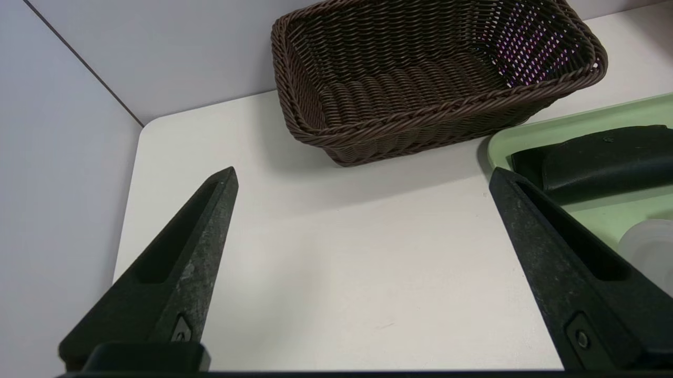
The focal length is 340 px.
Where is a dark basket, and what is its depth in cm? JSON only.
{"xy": [431, 79], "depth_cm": 43.9}
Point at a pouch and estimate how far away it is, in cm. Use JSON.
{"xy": [599, 163], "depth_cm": 31.3}
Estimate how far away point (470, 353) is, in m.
0.283
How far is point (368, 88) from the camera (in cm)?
44.5
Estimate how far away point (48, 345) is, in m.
0.296
